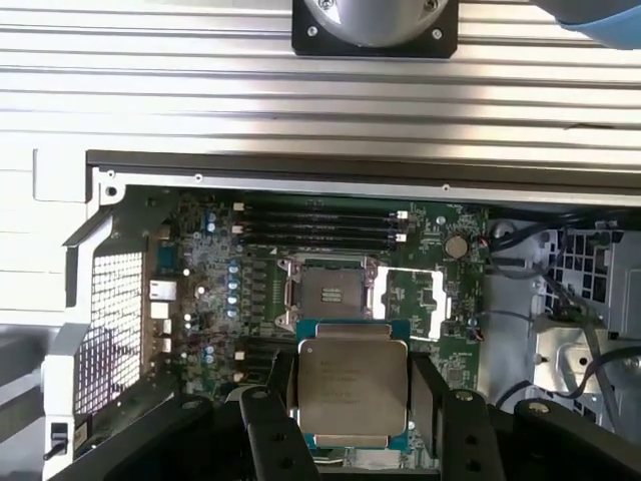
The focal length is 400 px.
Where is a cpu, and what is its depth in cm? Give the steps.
Pixel: (354, 385)
Opposite edges: (348, 447), (350, 322)
Size in pixels = √((350 - 348)² + (447 - 322)²) = 125 px
Actual size ≈ 4.9 cm
Depth = focal length · actual size / size in pixels = 400 · 4.9 / 125 = 15.7 cm
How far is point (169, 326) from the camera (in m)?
0.362
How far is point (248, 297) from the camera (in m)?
0.375
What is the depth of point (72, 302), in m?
0.241
